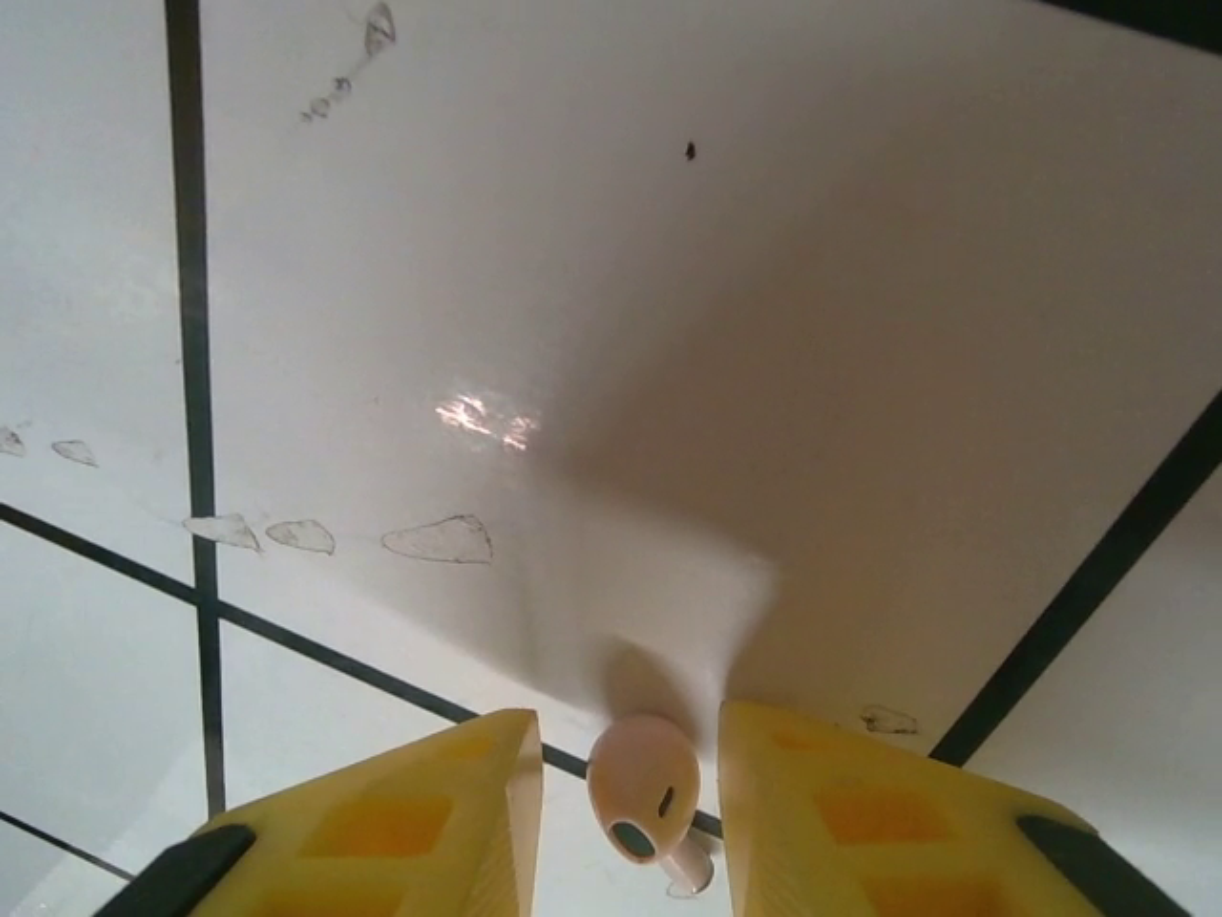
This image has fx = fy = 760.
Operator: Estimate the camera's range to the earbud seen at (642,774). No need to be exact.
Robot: The earbud seen at (642,774) appears at a camera distance of 9 centimeters.
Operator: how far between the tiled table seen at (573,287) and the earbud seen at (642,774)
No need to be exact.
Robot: The actual distance between the tiled table seen at (573,287) and the earbud seen at (642,774) is close to 6 centimeters.
